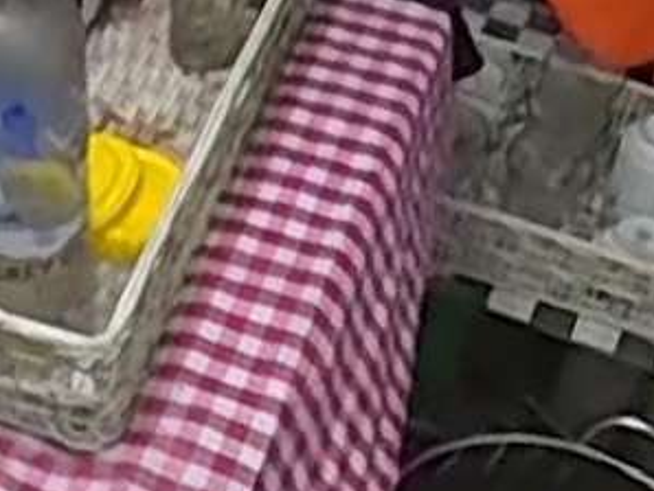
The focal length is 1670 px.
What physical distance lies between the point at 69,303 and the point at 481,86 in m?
0.737

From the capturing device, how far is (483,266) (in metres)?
1.458

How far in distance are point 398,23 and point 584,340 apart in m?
0.452

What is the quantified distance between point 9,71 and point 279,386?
9.95 inches

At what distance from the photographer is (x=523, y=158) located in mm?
1477

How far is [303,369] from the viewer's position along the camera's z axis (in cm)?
92.6

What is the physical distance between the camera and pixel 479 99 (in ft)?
4.962

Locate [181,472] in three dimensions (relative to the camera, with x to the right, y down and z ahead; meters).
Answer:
(-0.075, 0.116, 0.856)

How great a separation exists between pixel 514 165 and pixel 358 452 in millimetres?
556

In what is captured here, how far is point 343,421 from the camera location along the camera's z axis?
3.165 ft

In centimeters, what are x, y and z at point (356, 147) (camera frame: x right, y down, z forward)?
(1.8, -6.1, 104.5)

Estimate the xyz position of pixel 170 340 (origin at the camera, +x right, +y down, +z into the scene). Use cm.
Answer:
(-8.6, 5.3, 91.9)

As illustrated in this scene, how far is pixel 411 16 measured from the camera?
1.128 metres

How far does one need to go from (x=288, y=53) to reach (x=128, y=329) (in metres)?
0.317

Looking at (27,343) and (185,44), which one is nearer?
(27,343)

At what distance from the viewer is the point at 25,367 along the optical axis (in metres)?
0.837

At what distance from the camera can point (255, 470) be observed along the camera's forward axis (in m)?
0.875

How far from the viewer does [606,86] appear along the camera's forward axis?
1557 millimetres

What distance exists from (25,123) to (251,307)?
219 mm
